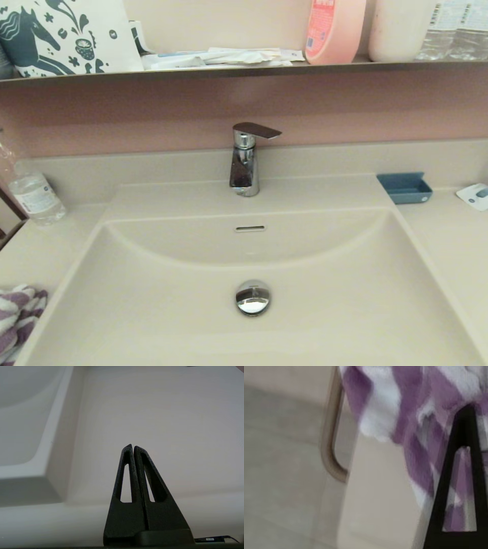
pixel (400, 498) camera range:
11.6 in
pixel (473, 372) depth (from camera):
8.2 in
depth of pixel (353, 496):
12.5 in
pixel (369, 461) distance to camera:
12.1 in
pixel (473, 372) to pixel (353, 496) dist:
5.9 in
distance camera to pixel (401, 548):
11.6 in
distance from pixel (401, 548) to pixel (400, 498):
1.5 in
